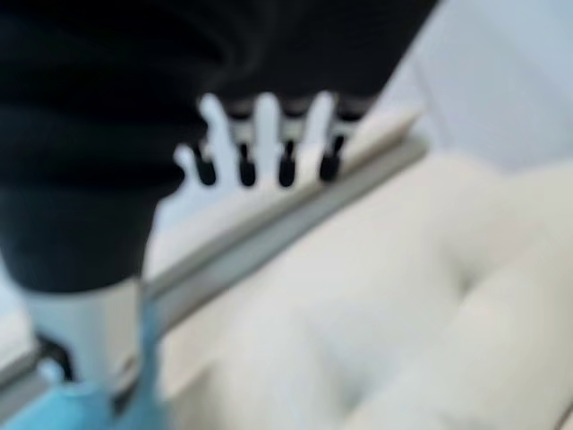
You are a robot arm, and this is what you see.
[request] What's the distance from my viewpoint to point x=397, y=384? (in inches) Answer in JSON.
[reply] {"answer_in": 5.9}
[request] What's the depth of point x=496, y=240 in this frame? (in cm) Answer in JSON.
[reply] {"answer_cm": 18.8}
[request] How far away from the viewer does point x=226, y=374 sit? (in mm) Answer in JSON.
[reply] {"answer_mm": 160}
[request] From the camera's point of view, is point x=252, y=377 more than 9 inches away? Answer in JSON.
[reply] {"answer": false}
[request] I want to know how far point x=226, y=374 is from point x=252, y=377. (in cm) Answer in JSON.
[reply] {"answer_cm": 1.5}
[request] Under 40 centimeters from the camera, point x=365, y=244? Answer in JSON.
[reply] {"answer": true}
